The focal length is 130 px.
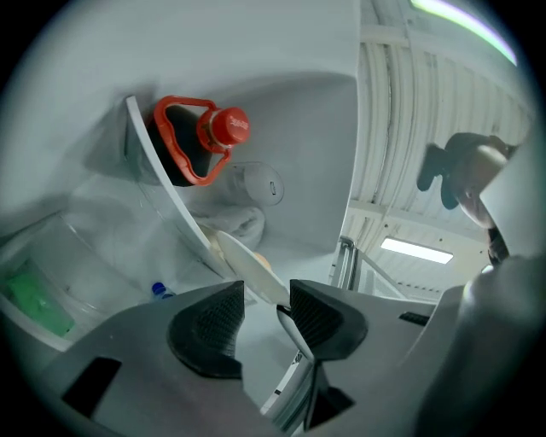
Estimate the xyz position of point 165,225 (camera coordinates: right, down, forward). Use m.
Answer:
(-0.308, 0.021, 0.314)

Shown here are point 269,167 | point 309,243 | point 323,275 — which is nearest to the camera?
point 269,167

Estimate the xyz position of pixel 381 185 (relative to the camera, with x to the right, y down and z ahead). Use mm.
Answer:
(1388, -416, 1316)

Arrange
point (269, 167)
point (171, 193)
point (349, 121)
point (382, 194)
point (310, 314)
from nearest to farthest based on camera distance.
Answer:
point (310, 314)
point (171, 193)
point (349, 121)
point (269, 167)
point (382, 194)

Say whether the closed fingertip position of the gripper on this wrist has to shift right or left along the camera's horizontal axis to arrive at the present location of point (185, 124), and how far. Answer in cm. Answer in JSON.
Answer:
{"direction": "left", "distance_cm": 8.5}

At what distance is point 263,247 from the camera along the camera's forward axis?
41.7cm

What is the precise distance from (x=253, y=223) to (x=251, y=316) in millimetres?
242

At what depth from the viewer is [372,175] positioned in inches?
51.96

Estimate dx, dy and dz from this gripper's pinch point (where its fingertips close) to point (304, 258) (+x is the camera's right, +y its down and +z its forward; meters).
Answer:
(0.091, 0.066, 0.260)

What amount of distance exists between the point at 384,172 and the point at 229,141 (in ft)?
6.060

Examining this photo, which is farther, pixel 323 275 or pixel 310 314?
pixel 323 275

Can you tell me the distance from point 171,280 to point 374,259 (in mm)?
3038

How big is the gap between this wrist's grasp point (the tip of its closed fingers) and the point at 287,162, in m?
0.220

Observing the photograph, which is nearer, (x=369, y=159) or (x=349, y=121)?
(x=349, y=121)

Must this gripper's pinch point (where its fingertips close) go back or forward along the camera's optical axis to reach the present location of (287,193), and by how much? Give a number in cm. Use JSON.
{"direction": "forward", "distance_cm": 19.1}

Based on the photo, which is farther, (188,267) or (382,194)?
(382,194)

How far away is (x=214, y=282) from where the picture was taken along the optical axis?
350 millimetres

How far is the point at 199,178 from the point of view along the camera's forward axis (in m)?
0.077

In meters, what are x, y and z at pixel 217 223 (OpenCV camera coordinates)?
(-0.148, 0.013, 0.340)

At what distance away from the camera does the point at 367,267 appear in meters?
0.318

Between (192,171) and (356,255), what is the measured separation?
431mm

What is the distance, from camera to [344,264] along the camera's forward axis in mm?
335

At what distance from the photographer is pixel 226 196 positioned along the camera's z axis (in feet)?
1.293

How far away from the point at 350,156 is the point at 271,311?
1.212ft

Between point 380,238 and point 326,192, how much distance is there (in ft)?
7.672

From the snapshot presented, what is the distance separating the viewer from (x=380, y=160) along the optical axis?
116.5 cm

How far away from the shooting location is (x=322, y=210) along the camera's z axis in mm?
289
